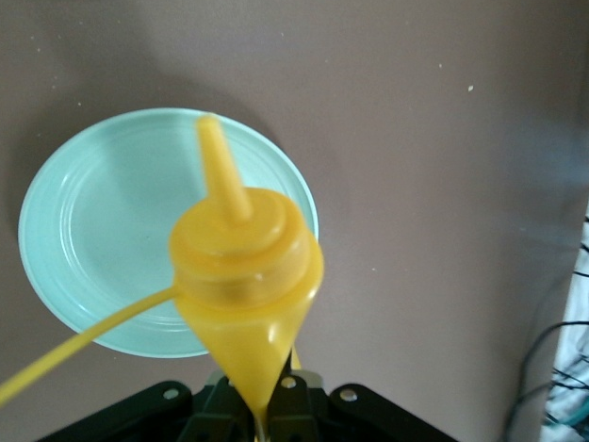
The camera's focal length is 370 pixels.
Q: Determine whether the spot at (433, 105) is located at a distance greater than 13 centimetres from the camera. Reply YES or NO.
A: YES.
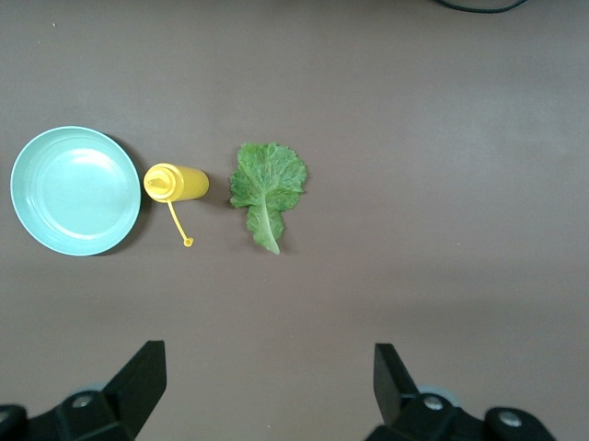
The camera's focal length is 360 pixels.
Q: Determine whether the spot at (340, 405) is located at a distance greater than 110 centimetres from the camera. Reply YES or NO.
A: NO.
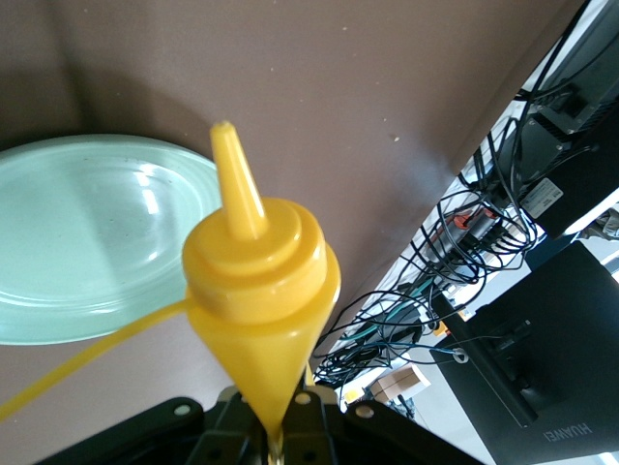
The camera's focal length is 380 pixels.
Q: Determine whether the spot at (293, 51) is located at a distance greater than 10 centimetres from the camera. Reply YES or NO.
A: YES.
